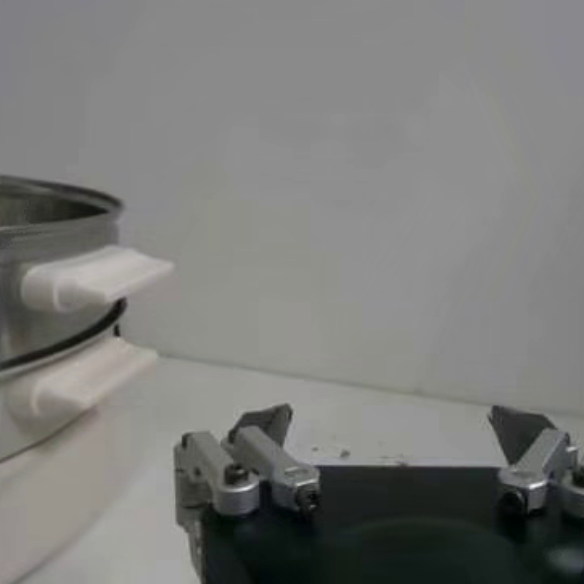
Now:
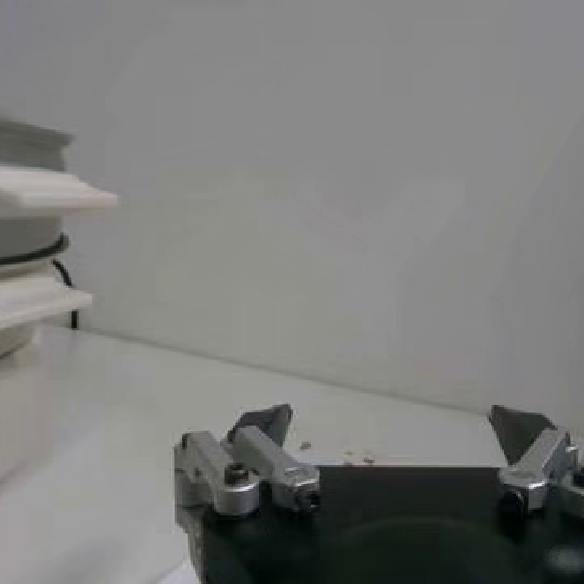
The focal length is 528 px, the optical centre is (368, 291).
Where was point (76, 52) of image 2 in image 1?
[98, 90]
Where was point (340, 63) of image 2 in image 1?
[351, 88]
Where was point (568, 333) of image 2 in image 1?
[579, 331]
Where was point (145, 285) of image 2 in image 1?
[181, 305]
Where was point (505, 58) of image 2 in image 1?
[511, 76]
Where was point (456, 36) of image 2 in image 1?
[462, 56]
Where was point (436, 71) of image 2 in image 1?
[444, 91]
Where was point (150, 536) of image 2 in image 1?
hidden
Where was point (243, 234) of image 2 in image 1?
[269, 253]
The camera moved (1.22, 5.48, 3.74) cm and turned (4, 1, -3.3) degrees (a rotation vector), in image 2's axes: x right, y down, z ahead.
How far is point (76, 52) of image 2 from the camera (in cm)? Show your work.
Match in image 1: (98, 90)
Lens distortion: small
Corrected for the turn = (98, 90) rotated by (-4, -1, 3.3) degrees = (104, 115)
Shift in y = 115 − 52 = 63 px
Pixels from centre = 115 − 291 = -176 px
Depth = (focal length × move down − pixels from centre × move ahead) ÷ shift = (528 × 5.48 − (-176) × 3.74) ÷ 63 = (2893.44 − (-658.24)) ÷ 63 = 3551.68 ÷ 63 = 56.4 cm
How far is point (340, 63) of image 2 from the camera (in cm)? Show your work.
Match in image 1: (351, 88)
Lens distortion: small
Corrected for the turn = (351, 88) rotated by (-4, -1, 3.3) degrees = (353, 128)
Shift in y = 128 − 63 = 65 px
Pixels from centre = 128 − 291 = -163 px
Depth = (focal length × move down − pixels from centre × move ahead) ÷ shift = (528 × 5.48 − (-163) × 3.74) ÷ 65 = (2893.44 − (-609.62)) ÷ 65 = 3503.06 ÷ 65 = 53.9 cm
